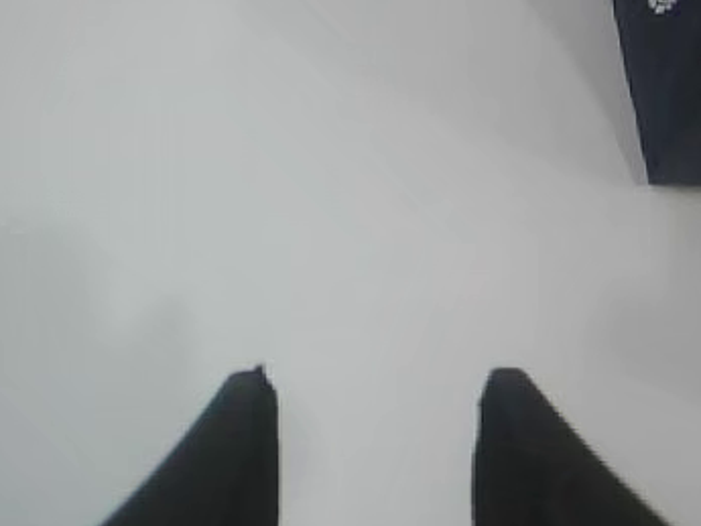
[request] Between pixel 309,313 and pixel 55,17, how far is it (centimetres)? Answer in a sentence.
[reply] The real-world distance between pixel 55,17 and pixel 309,313 is approximately 23.1 centimetres.
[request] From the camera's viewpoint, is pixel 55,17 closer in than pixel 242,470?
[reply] No
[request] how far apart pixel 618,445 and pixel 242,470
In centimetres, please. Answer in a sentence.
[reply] The actual distance between pixel 618,445 and pixel 242,470 is close to 31.5 centimetres.
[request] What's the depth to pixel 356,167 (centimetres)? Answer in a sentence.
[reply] The image puts pixel 356,167 at a depth of 46.1 centimetres.
